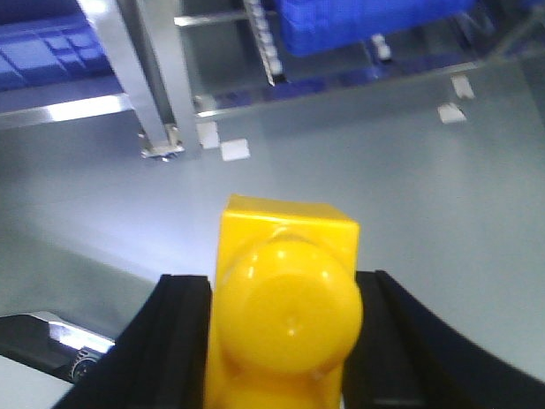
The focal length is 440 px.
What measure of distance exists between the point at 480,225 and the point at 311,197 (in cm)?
43.6

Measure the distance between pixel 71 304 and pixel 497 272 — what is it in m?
1.009

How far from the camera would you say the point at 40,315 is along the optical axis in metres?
0.973

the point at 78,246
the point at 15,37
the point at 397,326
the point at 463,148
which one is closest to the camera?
the point at 397,326

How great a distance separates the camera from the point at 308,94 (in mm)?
946

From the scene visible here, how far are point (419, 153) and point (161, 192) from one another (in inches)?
26.28

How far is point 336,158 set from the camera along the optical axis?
1122 mm

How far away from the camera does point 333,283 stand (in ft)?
0.312

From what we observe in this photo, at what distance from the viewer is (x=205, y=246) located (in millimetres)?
1040

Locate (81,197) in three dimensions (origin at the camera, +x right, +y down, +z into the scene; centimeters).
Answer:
(-44.6, -1.7, 103.2)

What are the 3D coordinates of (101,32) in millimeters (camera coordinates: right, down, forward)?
(-222, -224, 566)

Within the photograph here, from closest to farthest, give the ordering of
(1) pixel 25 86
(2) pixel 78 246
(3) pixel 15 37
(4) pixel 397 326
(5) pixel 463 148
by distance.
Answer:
(4) pixel 397 326, (3) pixel 15 37, (1) pixel 25 86, (2) pixel 78 246, (5) pixel 463 148

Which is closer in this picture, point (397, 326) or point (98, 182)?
point (397, 326)

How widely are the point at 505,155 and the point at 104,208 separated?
1032mm

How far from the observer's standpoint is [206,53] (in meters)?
1.136

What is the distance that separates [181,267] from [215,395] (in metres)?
0.954

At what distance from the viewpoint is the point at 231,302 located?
0.314ft

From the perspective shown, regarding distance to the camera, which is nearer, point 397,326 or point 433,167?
point 397,326

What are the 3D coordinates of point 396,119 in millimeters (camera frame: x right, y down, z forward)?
(331, -227, 1162)

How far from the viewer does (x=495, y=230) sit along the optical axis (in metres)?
1.115

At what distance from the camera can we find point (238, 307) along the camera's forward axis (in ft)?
0.311

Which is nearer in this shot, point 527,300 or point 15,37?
point 15,37

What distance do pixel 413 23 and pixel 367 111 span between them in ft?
0.822
